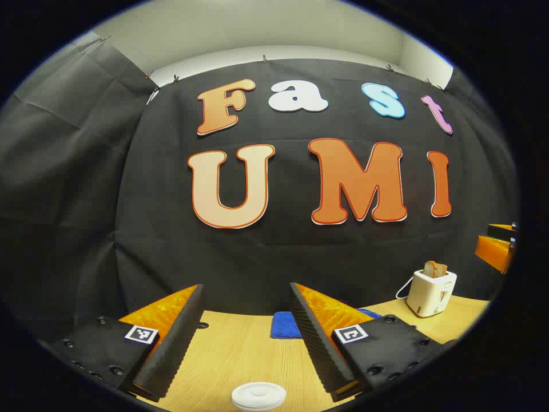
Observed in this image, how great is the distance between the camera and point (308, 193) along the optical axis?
576 mm

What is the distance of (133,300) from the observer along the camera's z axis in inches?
19.86

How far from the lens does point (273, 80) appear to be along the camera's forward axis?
25.64 inches

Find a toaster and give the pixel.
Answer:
(430, 293)

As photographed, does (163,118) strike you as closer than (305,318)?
No

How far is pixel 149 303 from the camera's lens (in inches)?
20.92

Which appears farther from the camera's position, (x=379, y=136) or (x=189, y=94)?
(x=189, y=94)

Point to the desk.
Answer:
[231, 355]

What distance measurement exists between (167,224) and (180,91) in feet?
2.438

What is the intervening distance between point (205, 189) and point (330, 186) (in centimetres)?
43.0

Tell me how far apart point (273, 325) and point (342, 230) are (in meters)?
0.421

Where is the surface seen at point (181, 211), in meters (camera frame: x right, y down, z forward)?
(-0.339, 0.022, 0.608)

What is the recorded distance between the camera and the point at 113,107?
45.1cm

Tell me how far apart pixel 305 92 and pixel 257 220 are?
2.033 feet

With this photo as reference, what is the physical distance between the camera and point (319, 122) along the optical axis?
59.7cm

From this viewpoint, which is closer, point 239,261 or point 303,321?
point 303,321

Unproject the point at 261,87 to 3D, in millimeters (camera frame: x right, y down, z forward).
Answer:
(-30, -598, 654)

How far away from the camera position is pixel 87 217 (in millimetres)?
385

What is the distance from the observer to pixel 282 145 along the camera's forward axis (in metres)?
0.601
